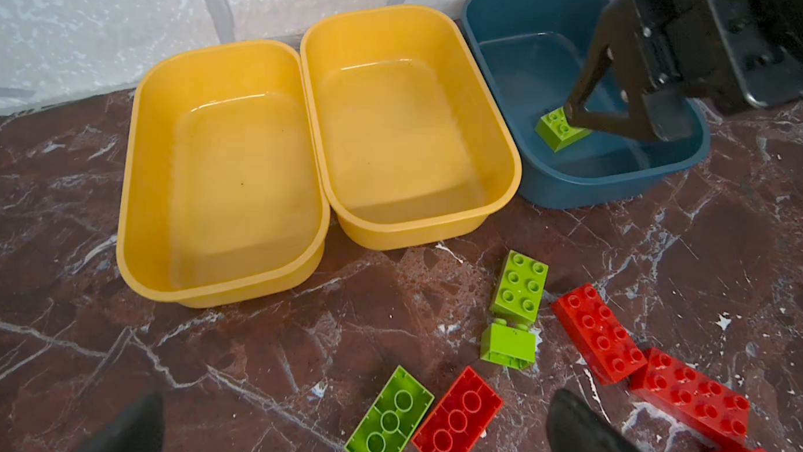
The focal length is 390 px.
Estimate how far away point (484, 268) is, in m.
0.346
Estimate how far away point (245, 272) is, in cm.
34.8
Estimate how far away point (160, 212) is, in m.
0.361
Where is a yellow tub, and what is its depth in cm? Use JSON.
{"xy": [223, 199], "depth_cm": 38.5}
